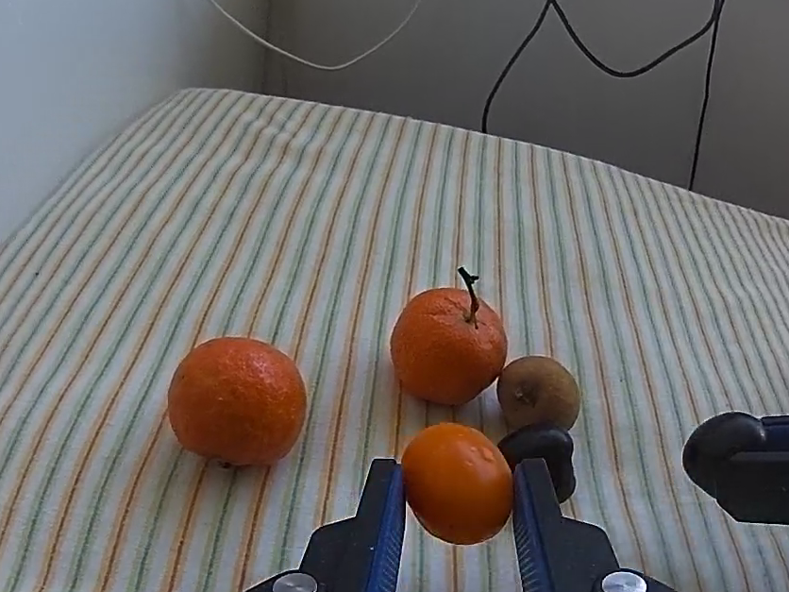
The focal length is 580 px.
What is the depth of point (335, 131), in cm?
29.7
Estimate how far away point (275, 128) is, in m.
0.287
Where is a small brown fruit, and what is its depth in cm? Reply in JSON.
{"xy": [535, 387], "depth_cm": 17.6}
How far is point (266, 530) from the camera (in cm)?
14.1
